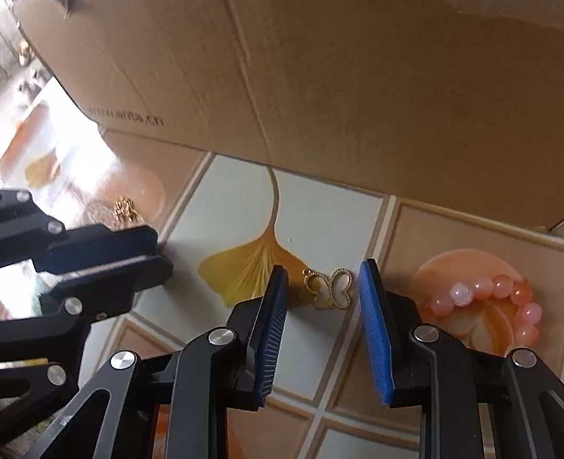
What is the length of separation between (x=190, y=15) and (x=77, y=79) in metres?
0.099

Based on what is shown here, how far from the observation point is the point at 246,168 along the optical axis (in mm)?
150

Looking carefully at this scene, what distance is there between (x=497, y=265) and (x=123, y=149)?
20.2 cm

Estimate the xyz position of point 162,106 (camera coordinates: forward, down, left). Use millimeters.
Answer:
(129, -52, 54)

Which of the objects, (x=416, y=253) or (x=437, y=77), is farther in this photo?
(x=416, y=253)

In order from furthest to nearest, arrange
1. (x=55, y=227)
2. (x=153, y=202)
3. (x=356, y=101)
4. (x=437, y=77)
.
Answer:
1. (x=153, y=202)
2. (x=55, y=227)
3. (x=356, y=101)
4. (x=437, y=77)

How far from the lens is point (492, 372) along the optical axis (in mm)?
66

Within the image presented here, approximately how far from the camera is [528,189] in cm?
8.9

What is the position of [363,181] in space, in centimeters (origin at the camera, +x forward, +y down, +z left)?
(12.8, -1.9, -3.3)

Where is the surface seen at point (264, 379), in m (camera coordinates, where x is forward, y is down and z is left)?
(0.076, 0.038, 0.005)

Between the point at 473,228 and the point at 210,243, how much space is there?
11.1cm

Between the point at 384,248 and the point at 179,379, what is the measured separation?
8.9cm

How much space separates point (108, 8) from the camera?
79 mm

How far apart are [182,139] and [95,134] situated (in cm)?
8.4

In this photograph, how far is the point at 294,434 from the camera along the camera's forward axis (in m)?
0.101

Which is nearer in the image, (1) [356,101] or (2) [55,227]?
(1) [356,101]

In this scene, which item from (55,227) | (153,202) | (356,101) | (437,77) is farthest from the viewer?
(153,202)

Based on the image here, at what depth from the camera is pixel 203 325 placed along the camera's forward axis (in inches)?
4.92

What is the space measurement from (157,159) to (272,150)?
72 mm

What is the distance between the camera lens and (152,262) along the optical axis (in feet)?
0.397

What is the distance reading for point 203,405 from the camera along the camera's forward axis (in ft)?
0.202

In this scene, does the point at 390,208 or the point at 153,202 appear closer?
the point at 390,208

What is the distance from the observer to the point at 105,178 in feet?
0.546
